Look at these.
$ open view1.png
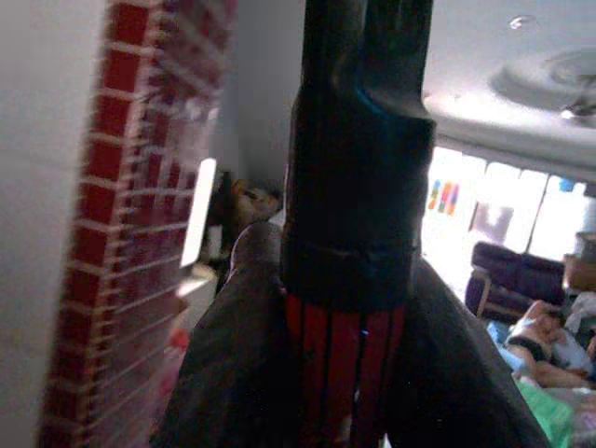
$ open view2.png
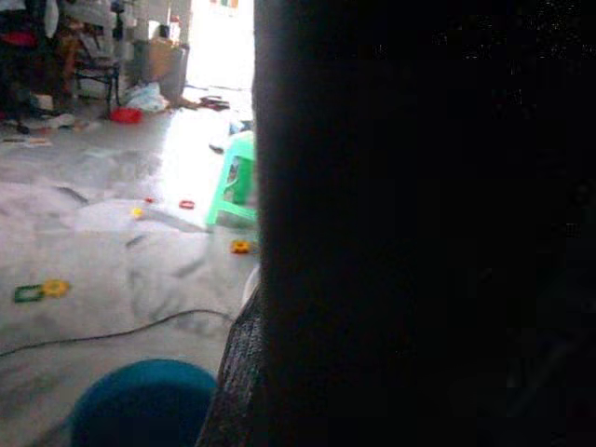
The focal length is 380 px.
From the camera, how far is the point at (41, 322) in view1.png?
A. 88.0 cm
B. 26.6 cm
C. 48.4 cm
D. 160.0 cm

C

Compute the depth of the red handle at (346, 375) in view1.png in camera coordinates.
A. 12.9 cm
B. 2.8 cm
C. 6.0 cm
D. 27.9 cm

C

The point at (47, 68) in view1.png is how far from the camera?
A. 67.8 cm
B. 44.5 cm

B

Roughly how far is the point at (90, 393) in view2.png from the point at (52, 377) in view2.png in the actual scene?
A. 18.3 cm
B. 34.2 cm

B

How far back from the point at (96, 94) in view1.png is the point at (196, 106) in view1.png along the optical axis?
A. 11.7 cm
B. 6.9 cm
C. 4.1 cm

B

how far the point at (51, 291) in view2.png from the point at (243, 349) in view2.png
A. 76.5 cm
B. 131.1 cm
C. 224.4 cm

B

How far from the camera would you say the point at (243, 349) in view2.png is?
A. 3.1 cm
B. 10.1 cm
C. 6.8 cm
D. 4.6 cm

C

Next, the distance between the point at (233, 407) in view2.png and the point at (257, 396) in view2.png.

0.4 cm

